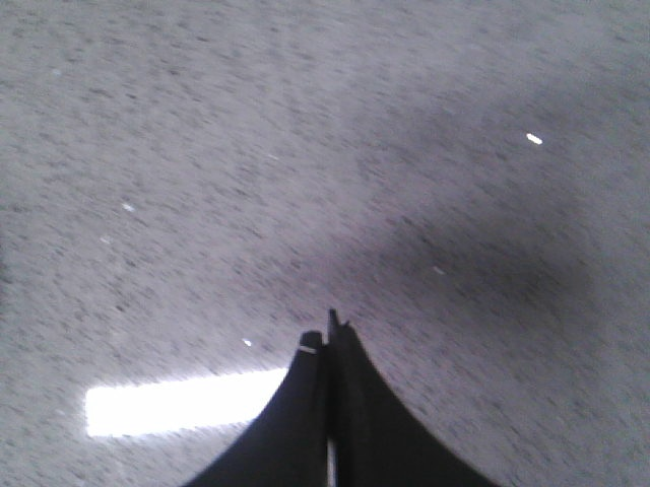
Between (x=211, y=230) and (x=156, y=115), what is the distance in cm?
7.3

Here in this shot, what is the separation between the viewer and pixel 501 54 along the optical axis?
274mm

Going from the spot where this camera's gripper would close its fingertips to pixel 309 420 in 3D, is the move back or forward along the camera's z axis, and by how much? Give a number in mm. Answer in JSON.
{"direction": "back", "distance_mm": 40}

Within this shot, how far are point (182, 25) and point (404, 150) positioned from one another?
0.144 metres

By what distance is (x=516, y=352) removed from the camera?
258 mm

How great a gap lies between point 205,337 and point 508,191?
0.179 m

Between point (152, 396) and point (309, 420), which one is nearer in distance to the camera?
point (309, 420)

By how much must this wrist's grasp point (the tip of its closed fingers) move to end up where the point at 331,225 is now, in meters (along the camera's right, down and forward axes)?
(0.002, -0.035, 0.153)

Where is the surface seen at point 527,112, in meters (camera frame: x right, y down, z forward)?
(0.111, -0.064, 0.271)

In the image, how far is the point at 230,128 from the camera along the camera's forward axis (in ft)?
0.912

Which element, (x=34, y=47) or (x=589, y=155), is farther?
(x=34, y=47)

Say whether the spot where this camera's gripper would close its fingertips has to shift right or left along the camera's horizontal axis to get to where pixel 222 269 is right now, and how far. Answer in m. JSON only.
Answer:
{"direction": "left", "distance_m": 0.056}

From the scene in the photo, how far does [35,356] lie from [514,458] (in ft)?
0.836

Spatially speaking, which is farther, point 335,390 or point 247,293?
point 247,293

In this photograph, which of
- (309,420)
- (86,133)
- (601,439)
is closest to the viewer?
(309,420)

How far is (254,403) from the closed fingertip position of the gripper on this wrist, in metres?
0.161

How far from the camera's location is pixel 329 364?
3.78 inches

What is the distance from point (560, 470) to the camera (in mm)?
251

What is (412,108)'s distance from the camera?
10.79 inches

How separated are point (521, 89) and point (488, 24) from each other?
41 mm

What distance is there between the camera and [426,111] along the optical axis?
0.273 meters

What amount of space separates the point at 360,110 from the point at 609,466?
22.2cm

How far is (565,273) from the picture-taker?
26.1 centimetres

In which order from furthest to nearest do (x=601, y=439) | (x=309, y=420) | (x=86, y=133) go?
(x=86, y=133), (x=601, y=439), (x=309, y=420)

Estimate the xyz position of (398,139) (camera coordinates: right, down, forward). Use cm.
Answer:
(4.2, -5.0, 27.3)

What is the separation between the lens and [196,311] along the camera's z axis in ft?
0.880

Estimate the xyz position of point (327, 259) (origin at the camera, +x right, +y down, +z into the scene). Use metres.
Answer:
(0.003, 0.015, 0.268)
